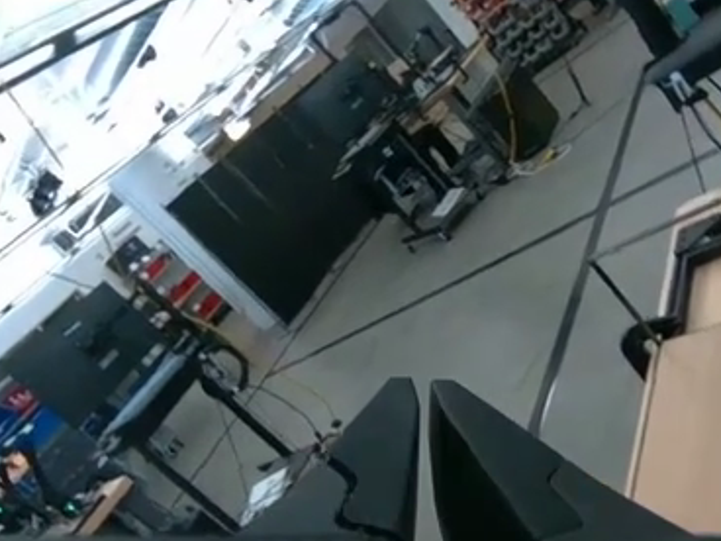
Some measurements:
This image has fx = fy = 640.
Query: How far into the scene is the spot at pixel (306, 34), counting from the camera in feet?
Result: Depth: 20 feet.
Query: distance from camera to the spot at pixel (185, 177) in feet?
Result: Its depth is about 19 feet.
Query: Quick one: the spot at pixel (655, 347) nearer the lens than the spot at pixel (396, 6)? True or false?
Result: true
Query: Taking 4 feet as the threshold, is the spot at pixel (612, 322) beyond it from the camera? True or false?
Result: true
